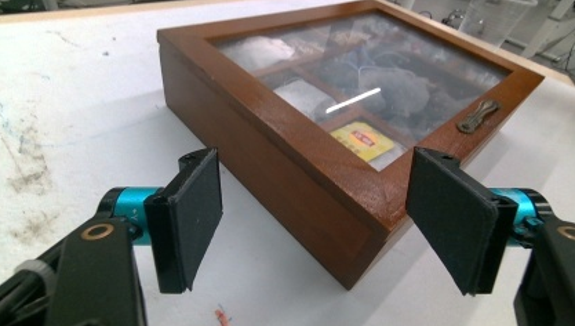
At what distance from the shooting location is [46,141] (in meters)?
0.195

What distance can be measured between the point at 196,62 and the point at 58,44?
0.198 metres

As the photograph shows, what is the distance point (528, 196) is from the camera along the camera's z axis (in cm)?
7.9

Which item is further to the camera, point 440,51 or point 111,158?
point 440,51

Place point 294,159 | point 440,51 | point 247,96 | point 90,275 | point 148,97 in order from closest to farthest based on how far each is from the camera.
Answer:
point 90,275 → point 294,159 → point 247,96 → point 148,97 → point 440,51

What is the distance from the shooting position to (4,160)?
180mm

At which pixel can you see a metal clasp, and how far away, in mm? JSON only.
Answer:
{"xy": [479, 116], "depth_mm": 190}

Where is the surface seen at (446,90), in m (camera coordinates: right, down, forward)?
(0.126, -0.057, 0.236)

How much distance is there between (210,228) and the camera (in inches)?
3.65

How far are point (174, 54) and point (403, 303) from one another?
8.00 inches

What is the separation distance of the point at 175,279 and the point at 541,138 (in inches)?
14.85

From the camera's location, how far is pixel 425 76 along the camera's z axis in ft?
0.805

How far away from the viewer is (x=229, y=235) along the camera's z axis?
0.169m

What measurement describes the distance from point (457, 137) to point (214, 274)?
155 mm

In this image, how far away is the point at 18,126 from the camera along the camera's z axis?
0.201 meters

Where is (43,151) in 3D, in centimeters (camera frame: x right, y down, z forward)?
(-15.5, -0.7, 18.9)

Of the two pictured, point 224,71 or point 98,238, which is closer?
point 98,238

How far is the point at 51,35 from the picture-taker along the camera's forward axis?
0.296 meters
